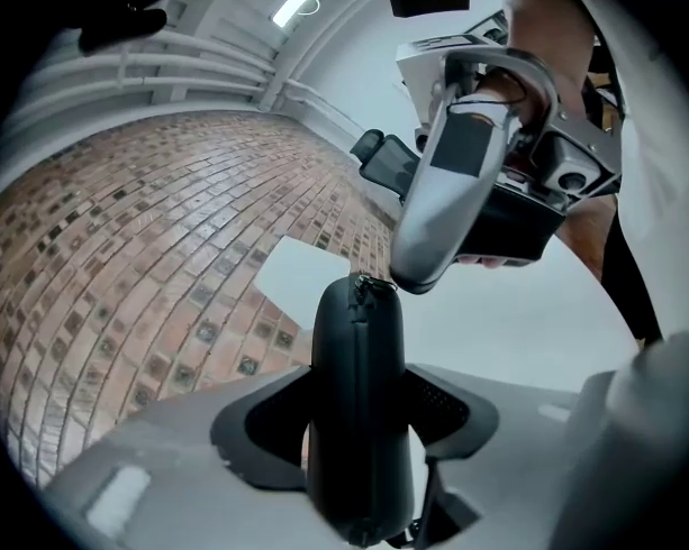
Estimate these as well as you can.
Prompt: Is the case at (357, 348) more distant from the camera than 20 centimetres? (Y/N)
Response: N

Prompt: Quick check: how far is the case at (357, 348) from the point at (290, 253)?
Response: approximately 32.0 centimetres

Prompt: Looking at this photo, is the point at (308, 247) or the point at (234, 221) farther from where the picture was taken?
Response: the point at (234, 221)

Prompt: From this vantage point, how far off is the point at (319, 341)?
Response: approximately 10.2 centimetres

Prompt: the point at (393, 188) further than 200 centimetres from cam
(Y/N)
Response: N

